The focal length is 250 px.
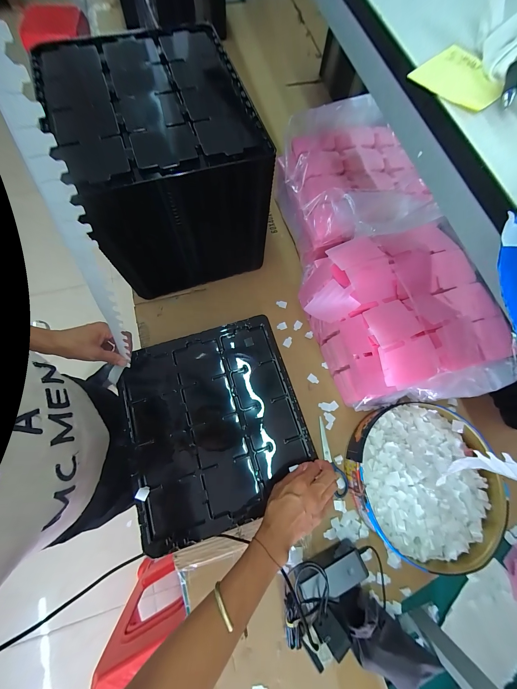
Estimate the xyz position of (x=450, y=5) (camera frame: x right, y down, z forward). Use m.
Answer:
(0.443, -0.784, 0.572)

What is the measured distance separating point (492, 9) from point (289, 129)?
555 millimetres

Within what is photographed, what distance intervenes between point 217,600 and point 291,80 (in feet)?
5.176

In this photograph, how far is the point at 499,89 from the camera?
0.767 ft

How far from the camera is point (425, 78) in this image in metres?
0.244

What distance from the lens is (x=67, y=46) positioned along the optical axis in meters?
0.460

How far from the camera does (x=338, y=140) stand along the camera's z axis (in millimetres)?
626

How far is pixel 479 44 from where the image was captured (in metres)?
0.248

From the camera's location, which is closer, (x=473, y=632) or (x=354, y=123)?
(x=473, y=632)

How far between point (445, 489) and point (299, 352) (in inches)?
16.39

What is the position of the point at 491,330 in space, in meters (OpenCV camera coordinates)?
(0.449, -0.027, 0.478)

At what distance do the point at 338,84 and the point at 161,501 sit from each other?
142.2 centimetres

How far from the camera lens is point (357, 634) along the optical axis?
440mm

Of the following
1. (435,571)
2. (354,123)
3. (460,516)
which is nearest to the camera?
(435,571)

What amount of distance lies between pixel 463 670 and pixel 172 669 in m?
0.453

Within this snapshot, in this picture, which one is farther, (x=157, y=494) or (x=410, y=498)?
(x=157, y=494)

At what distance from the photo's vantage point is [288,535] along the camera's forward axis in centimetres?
36.2

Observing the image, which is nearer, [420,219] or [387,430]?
[420,219]

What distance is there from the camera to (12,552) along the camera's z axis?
20.9 centimetres

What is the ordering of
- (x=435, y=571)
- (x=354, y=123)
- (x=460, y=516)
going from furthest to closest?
(x=354, y=123) > (x=460, y=516) > (x=435, y=571)

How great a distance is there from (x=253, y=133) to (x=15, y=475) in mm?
591

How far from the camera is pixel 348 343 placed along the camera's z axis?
0.523 metres

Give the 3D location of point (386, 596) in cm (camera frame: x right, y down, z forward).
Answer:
(25.2, 49.7, 48.9)
